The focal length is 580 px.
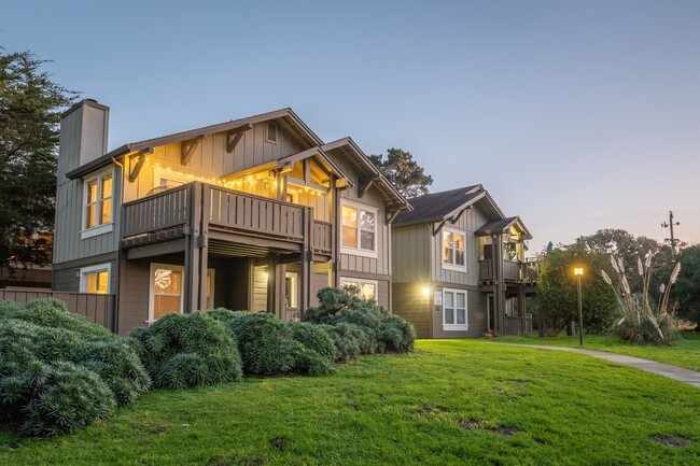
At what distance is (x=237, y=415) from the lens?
20.2 feet

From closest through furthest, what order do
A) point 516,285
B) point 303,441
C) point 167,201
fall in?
1. point 303,441
2. point 167,201
3. point 516,285

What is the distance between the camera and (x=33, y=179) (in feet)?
68.0

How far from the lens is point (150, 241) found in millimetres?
13602

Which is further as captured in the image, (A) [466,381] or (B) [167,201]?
(B) [167,201]

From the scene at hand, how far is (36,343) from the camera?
6.38m

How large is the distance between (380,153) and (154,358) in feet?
142

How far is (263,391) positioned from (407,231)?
18.4m

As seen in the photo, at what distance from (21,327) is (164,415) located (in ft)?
6.56

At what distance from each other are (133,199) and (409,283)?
1333cm

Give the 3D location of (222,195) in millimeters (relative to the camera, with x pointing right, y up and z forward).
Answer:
(-2972, 878, 13430)

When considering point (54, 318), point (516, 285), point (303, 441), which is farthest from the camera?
point (516, 285)

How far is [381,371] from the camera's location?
920 cm

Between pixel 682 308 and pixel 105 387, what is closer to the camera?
pixel 105 387

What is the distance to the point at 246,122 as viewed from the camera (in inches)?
645

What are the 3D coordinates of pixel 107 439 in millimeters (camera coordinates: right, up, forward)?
(-2239, -1906, 5316)

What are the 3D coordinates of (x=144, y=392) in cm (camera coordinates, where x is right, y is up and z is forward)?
(-247, -192, 694)

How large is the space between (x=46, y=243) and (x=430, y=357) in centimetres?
1684

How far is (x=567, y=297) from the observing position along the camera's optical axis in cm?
2339

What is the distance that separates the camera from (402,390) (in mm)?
7598

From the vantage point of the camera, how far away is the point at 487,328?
88.6 feet

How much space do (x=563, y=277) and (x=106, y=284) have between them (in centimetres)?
1746

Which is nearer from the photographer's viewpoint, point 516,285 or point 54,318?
point 54,318
